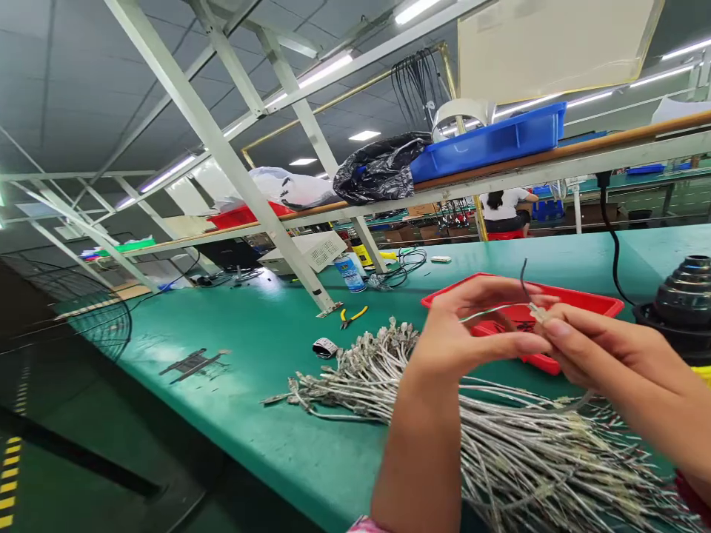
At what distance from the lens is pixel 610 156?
22.7 centimetres

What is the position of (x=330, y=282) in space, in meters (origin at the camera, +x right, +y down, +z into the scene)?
(-0.125, 0.122, 1.384)

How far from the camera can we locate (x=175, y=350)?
1141 mm

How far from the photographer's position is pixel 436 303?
17.3 cm

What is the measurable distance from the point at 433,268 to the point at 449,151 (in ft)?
2.571

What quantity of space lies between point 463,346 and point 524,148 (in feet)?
1.186

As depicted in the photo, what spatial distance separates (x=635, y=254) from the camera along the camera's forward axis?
23.70 inches

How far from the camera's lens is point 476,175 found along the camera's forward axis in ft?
1.134

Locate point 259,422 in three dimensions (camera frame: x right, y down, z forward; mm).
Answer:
(-169, 390, 503)

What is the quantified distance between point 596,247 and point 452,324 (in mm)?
1213

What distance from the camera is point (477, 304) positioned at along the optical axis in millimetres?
177

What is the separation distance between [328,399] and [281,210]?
64.7 cm

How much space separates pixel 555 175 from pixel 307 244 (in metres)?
1.436

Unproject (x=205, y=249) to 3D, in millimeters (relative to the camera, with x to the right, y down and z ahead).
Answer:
(-1158, -188, 2263)

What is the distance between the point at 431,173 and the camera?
38.0cm

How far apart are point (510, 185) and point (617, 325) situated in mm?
335

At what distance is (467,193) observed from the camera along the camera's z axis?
0.375m

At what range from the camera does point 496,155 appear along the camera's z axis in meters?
0.300
